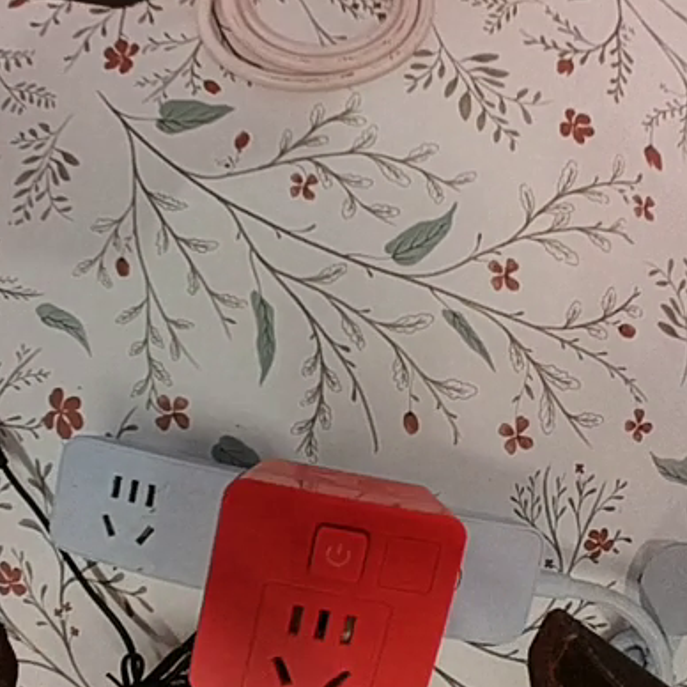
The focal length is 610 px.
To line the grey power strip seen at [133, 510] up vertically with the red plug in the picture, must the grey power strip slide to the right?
Yes.
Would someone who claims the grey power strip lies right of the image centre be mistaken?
Yes.
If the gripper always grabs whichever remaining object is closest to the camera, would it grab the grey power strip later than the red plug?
Yes.
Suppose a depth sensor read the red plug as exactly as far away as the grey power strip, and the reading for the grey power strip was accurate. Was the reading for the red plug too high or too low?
Too high.
